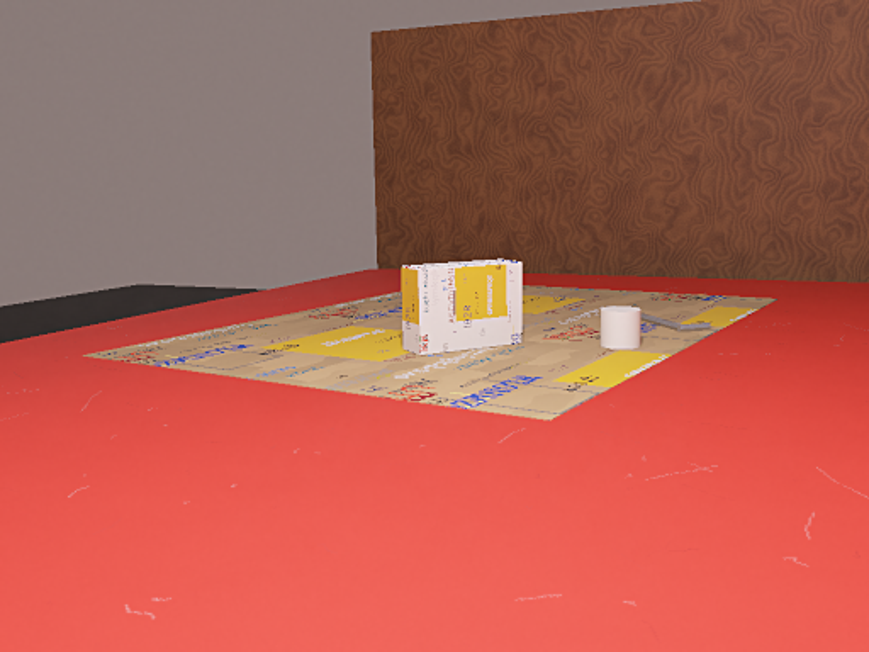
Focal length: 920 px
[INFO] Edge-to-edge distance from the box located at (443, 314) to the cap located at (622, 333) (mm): 54mm
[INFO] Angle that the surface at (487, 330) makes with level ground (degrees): 90 degrees
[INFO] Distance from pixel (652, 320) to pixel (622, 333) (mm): 112mm
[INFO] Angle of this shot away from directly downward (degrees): 81 degrees
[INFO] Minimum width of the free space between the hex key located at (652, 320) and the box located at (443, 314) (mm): 125mm
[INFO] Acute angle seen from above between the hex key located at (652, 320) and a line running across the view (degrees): 74 degrees
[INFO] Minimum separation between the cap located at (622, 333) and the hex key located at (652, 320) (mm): 59mm
